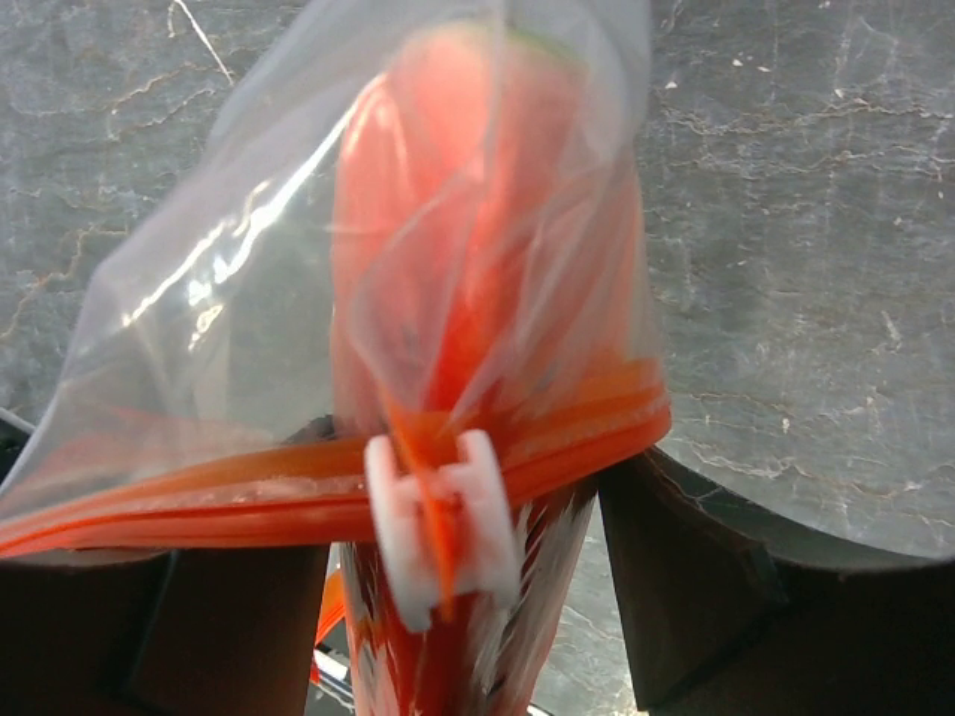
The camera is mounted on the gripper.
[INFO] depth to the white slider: 3.4 inches
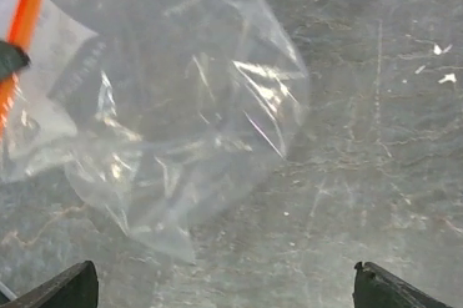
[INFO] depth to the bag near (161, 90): 20.2 inches
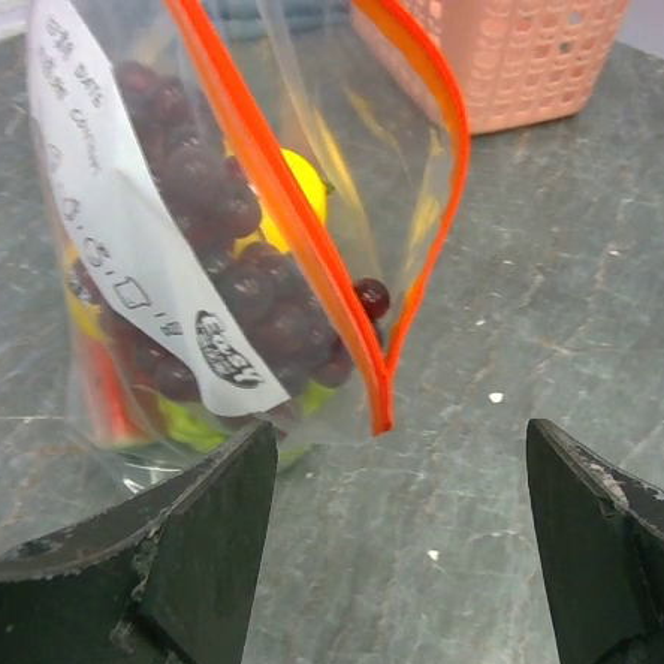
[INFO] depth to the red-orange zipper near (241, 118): 5.4 inches
